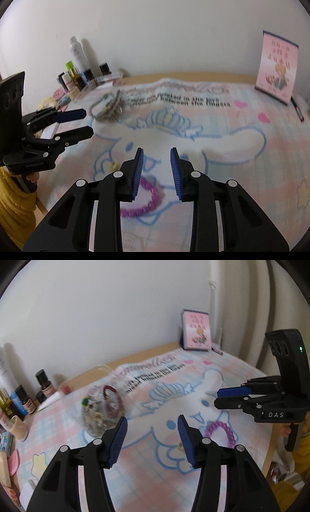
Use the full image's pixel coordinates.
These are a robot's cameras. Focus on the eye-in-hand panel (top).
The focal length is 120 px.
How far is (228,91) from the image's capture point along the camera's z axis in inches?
9.67

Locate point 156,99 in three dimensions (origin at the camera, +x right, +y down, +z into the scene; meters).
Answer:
(0.003, -0.058, 0.263)

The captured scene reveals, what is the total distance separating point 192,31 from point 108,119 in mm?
333

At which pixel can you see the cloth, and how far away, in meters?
[218, 135], 0.180 meters

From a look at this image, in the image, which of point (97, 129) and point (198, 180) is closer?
point (198, 180)

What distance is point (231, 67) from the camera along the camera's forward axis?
304 millimetres

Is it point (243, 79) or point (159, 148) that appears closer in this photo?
point (159, 148)

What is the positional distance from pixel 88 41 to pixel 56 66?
292mm

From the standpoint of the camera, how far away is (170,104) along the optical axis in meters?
0.247

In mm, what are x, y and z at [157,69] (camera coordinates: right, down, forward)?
(9, -191, 390)

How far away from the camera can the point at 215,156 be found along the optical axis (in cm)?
15.7

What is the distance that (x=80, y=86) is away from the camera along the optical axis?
427mm

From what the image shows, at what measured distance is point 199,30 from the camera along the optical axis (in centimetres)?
26.1

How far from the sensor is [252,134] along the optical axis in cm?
15.9

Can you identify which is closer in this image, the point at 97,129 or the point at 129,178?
the point at 129,178

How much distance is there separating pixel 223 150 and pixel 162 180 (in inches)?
3.81

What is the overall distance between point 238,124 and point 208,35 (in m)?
0.272

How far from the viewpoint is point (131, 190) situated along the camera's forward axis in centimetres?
6.9
